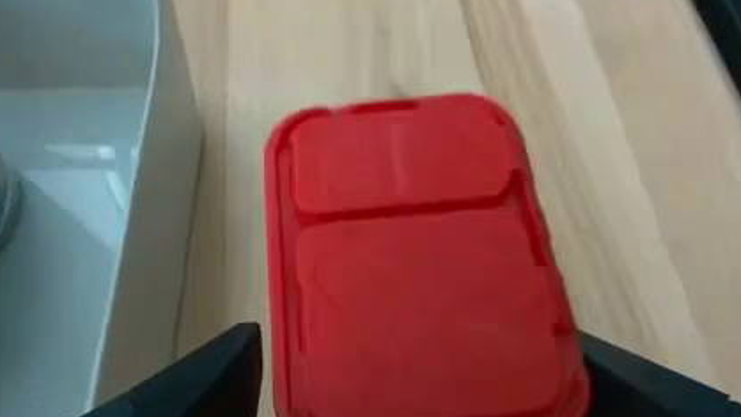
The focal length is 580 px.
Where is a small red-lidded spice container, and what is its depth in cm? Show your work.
Position in the image: (431, 378)
Edge pixels: (271, 308), (560, 277)
Apparent size = sqrt((560 - 271)^2 + (308 - 277)^2) = 291 px
Actual size: about 4.1 cm
Distance = focal length * actual size / apparent size = 580 * 4.1 / 291 = 8.2 cm
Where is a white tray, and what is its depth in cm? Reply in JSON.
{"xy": [50, 47], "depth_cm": 19.5}
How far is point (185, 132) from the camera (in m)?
0.177
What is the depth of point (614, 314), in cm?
17.5
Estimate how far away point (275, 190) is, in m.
0.089
